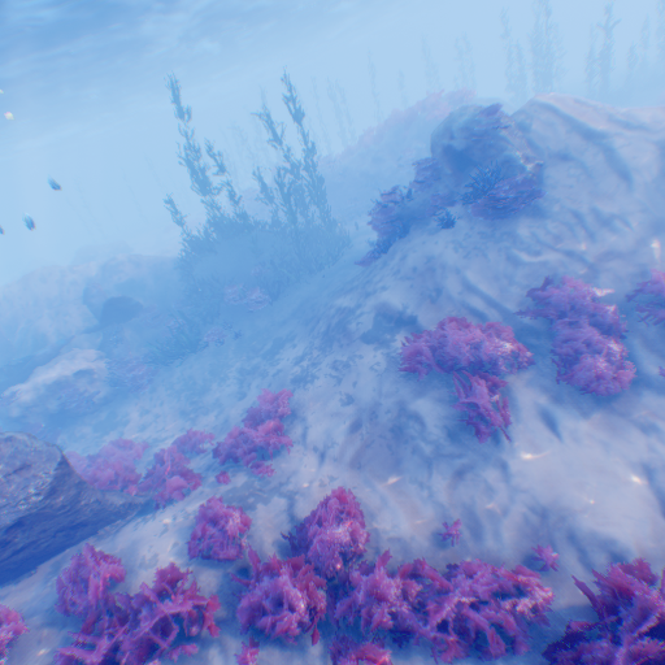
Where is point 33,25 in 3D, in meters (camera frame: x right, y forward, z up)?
(-12.93, 18.53, 13.15)

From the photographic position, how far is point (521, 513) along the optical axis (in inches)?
271

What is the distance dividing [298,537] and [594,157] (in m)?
11.5

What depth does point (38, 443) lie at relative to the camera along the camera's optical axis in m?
8.48

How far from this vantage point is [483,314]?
33.5 ft

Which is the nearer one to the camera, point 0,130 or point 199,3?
point 199,3

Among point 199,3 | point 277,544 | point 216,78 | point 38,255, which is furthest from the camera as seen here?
point 38,255

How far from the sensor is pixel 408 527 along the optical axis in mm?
7181

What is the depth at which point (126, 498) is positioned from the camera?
30.8ft

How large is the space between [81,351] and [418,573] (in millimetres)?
17471

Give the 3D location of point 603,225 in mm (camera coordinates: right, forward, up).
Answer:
(6421, 10253, 2499)

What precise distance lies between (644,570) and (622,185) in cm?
886

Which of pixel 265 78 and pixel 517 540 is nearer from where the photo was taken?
pixel 517 540

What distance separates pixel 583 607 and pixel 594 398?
384 cm

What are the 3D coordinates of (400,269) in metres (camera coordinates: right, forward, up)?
(1.95, 12.18, 1.76)

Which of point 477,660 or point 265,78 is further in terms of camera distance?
point 265,78

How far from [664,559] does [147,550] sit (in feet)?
27.1

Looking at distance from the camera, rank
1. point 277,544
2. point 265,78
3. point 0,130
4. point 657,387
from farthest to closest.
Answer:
point 265,78 → point 0,130 → point 657,387 → point 277,544

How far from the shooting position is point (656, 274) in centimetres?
878

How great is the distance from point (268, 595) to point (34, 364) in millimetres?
17614

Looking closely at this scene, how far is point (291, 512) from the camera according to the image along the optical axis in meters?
7.78

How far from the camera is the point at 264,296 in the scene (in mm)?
18356

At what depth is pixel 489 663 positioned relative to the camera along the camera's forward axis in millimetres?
5239
